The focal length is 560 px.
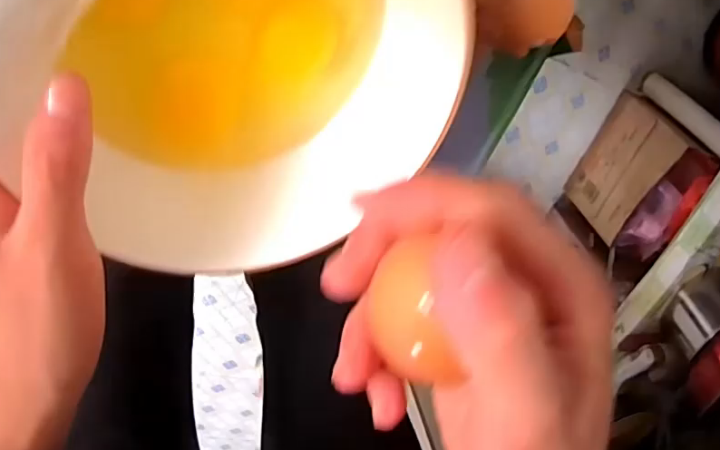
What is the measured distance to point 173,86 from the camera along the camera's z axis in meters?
0.188

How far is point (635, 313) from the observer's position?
0.814 metres

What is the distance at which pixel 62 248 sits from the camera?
0.143 metres

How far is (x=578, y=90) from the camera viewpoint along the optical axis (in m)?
0.918

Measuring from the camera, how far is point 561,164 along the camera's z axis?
3.313 ft

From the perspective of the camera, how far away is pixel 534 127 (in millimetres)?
942

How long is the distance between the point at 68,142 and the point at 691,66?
3.665 feet

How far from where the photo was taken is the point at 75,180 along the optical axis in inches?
5.74

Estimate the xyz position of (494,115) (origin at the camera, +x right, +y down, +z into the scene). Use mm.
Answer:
(68, -53, 271)

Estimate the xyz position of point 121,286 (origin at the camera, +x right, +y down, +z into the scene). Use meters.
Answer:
(-0.159, 0.045, 0.353)

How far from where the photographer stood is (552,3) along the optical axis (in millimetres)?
191

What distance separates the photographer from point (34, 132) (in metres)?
0.141

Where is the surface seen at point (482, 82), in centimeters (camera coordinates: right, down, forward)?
(6.0, -6.7, 25.9)
